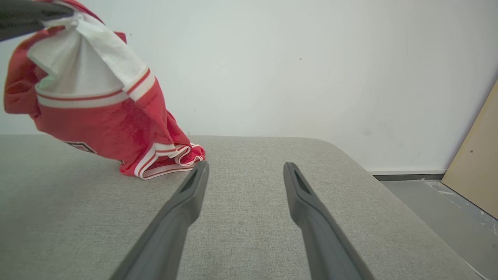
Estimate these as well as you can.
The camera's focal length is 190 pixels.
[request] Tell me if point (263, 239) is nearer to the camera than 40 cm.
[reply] Yes.
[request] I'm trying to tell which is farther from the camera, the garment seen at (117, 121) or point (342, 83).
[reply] Point (342, 83).
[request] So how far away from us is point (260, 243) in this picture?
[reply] About 22.0 cm.
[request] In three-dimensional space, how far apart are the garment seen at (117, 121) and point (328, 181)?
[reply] About 34.6 cm.
